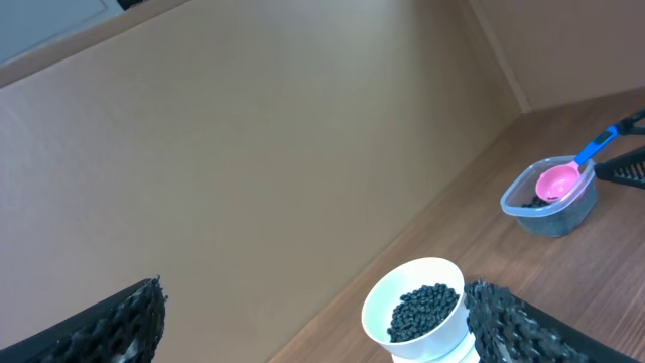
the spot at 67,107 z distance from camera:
602 millimetres.
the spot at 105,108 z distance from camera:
626 millimetres.
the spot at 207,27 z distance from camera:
694 millimetres.
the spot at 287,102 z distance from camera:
762 millimetres.
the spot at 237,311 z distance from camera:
717 millimetres.
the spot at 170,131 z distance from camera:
668 millimetres.
